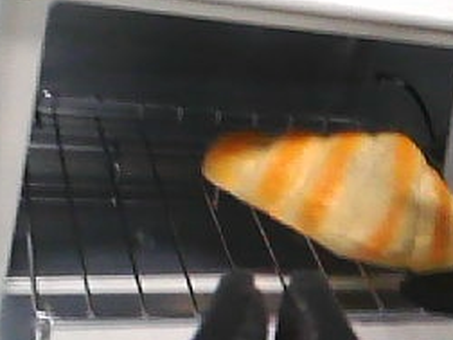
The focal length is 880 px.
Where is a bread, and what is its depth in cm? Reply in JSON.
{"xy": [365, 193], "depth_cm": 42.0}
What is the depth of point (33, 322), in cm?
38.8
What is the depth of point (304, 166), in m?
0.430
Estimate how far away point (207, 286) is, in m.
0.442
